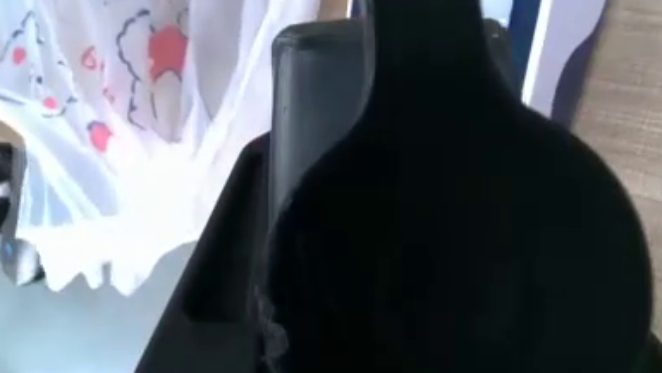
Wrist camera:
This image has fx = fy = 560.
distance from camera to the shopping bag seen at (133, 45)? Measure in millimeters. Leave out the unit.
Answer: 414
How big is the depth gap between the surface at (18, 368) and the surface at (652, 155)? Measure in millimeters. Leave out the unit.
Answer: 1807
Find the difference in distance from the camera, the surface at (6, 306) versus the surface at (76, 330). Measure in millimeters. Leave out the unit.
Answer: 343
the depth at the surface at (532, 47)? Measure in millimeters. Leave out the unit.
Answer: 207
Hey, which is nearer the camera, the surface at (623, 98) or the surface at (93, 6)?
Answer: surface at (623, 98)
